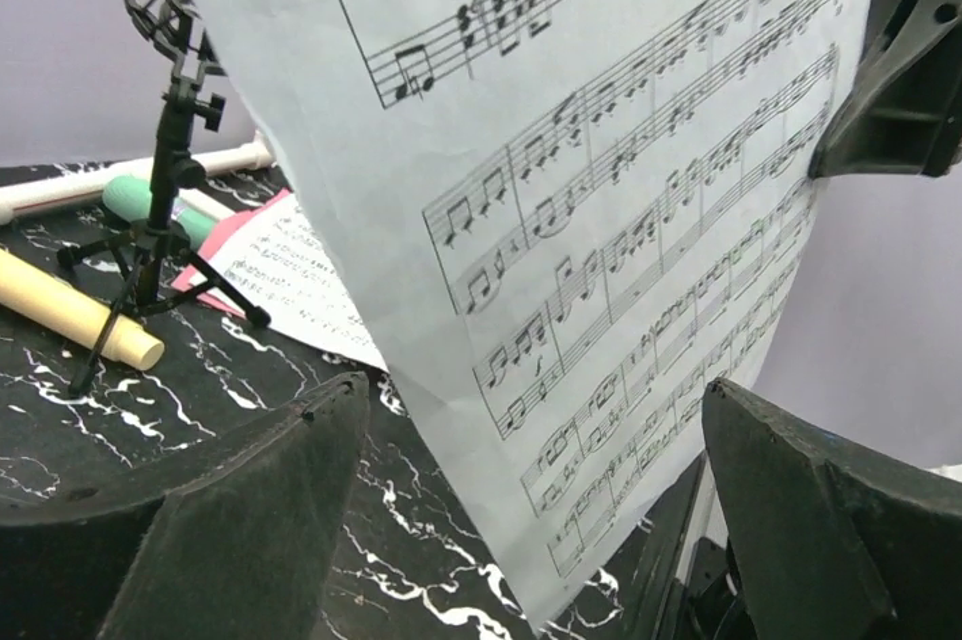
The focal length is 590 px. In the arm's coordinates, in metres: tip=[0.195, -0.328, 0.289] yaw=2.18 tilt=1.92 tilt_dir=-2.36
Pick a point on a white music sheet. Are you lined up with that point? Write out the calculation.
White music sheet: at (543, 141)
Spot straight below the gripper: (533, 389)
Error right in the image ≈ -0.025 m
Error up in the image ≈ -0.002 m
Image right, in the arm's axes = (cos(yaw), sin(yaw)) = (cos(2.18), sin(2.18)) = (-0.572, 0.820)
Image up, in the arm's axes = (-sin(yaw), cos(yaw)) = (-0.820, -0.572)
Move = error right * image right + error up * image up = -0.025 * (-0.572, 0.820) + (-0.002) * (-0.820, -0.572) = (0.016, -0.019) m
Goal = tip + move = (0.195, -0.328) + (0.016, -0.019) = (0.211, -0.347) m
Length of the move = sqrt(0.016^2 + (-0.019)^2) = 0.025 m
Lined up (within 0.02 m)? 0.025 >= 0.02, so no
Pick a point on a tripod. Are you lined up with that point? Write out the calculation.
Tripod: at (156, 233)
Spot straight below the gripper: (533, 389)
Error right in the image ≈ -0.229 m
Error up in the image ≈ 0.287 m
Image right, in the arm's axes = (cos(yaw), sin(yaw)) = (cos(2.18), sin(2.18)) = (-0.572, 0.820)
Image up, in the arm's axes = (-sin(yaw), cos(yaw)) = (-0.820, -0.572)
Move = error right * image right + error up * image up = -0.229 * (-0.572, 0.820) + 0.287 * (-0.820, -0.572) = (-0.104, -0.352) m
Goal = tip + move = (0.195, -0.328) + (-0.104, -0.352) = (0.091, -0.680) m
Length of the move = sqrt((-0.104)^2 + (-0.352)^2) = 0.367 m
Lined up (within 0.02 m)? 0.367 >= 0.02, so no
